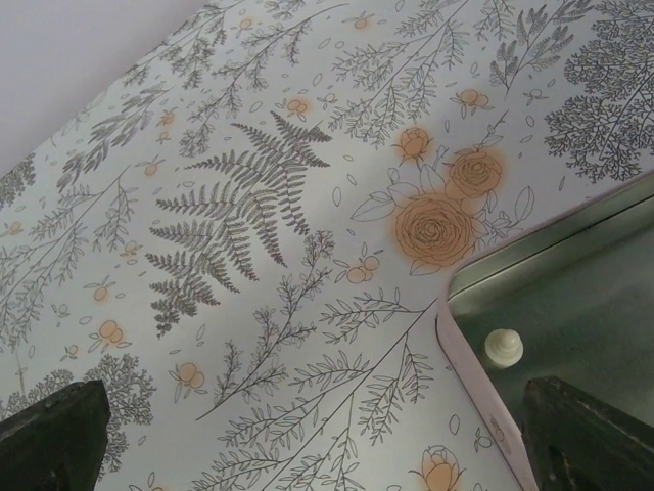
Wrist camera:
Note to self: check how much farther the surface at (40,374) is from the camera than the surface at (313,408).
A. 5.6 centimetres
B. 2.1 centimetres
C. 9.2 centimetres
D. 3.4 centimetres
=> D
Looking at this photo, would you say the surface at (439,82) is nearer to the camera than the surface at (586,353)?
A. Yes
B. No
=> B
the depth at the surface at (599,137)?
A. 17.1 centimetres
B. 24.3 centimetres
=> B
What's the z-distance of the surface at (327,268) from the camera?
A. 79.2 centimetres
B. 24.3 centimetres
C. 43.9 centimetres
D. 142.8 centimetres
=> B
